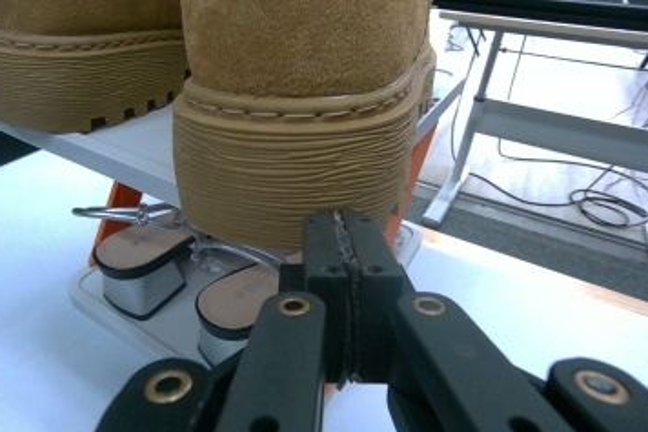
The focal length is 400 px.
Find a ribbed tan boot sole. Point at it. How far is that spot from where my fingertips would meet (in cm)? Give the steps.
Where the fingertips would meet: at (332, 241), depth ≈ 11.2 cm
Ribbed tan boot sole: at (279, 159), depth ≈ 12.2 cm
Forward = object depth − fingertip depth = 12.2 − 11.2 = 1.0 cm
Right of the fingertips ≈ -1.6 cm
Down from the fingertips ≈ -2.5 cm
Straight-line distance = √(forward² + right² + down²) = √(1.0² + (-1.6)² + (-2.5)²) = 3.1 cm
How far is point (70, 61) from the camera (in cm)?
19.0
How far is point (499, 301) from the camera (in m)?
0.35
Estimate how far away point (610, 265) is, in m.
1.36
